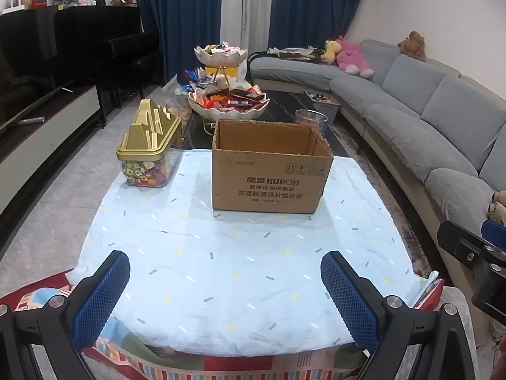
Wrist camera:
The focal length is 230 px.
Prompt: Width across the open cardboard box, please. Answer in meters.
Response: 0.231

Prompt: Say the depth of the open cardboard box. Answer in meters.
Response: 0.440

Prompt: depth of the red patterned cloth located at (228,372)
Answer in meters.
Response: 0.343

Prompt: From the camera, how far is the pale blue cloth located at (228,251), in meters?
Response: 0.430

